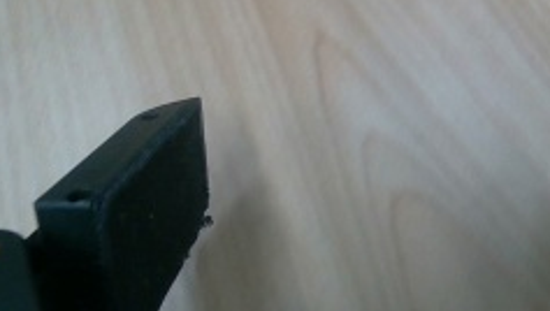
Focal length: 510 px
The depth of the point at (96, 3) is 0.143 m.
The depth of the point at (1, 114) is 0.132 m.
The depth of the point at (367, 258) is 0.104 m.
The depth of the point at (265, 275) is 0.106 m.
